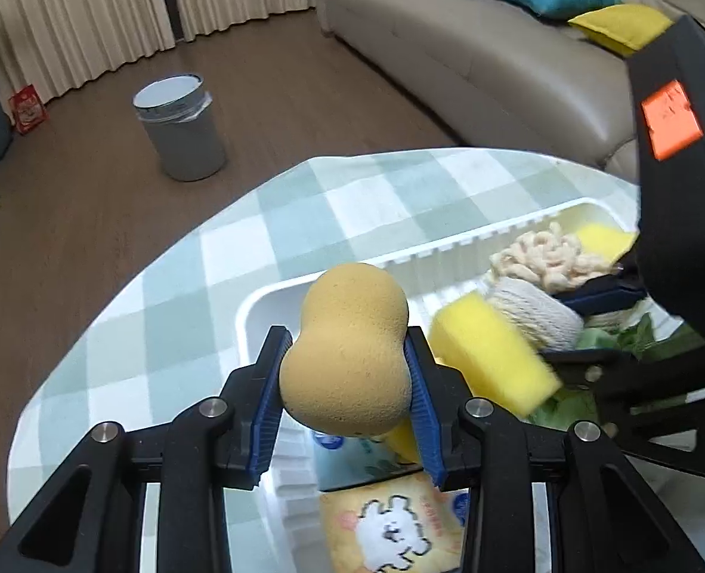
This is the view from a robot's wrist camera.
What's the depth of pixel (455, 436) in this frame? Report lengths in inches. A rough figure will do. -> About 3 inches from the camera.
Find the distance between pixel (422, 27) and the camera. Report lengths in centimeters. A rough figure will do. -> The depth is 84 centimeters.
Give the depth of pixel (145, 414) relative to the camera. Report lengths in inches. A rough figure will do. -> 7 inches from the camera.
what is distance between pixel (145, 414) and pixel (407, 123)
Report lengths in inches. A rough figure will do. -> Approximately 44 inches.
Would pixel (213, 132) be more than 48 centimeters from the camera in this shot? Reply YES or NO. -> YES
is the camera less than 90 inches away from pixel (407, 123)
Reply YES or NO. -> YES
